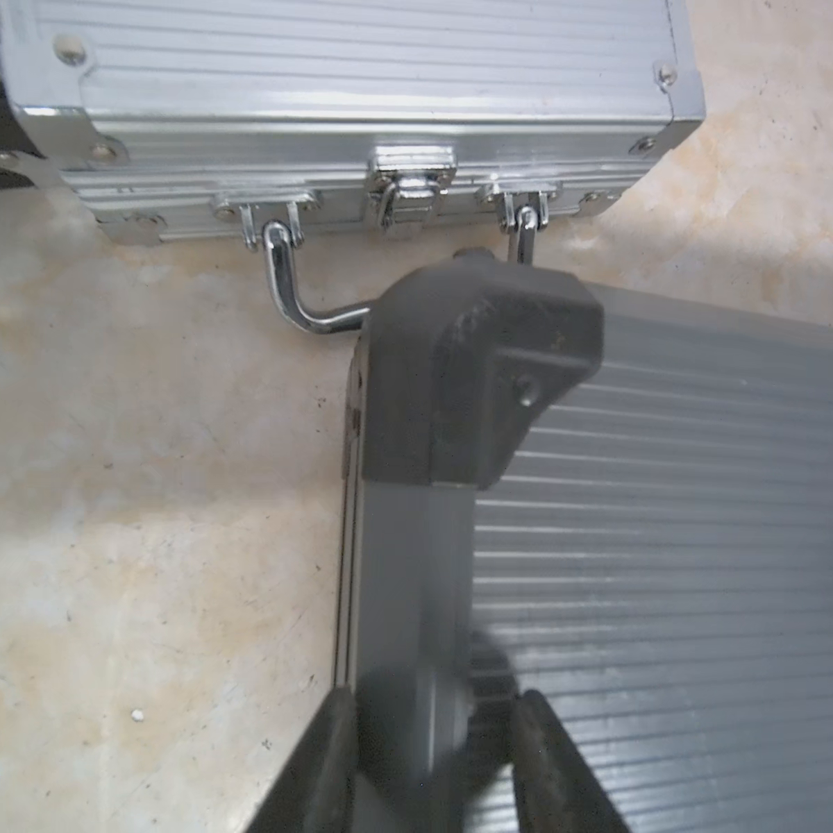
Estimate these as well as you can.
Question: How far away from the fingertips is the silver latch seen at (413,171) in inches? Round it.
Answer: Around 5 inches

Question: Depth to the silver case seen at (195,108), please. [inches] Round it.
Answer: Around 4 inches

Question: Which vertical adjustment, up or down in the camera picture, aims the jaws straight at the silver case seen at (195,108)?
Answer: Up

Question: What lateral offset do the fingertips have to make up to be aligned with the silver case seen at (195,108) in inches? Round it.
Answer: 2 inches to the left

